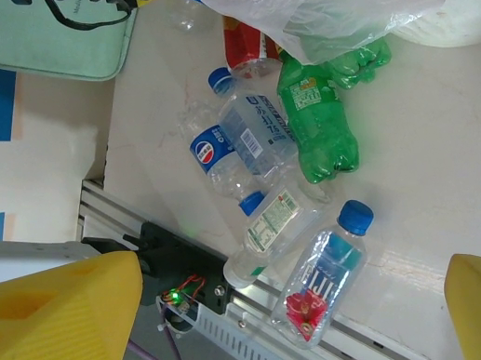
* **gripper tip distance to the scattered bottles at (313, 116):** 26.6 centimetres.
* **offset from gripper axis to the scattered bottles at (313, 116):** Right: 2.1 centimetres and down: 6.6 centimetres.
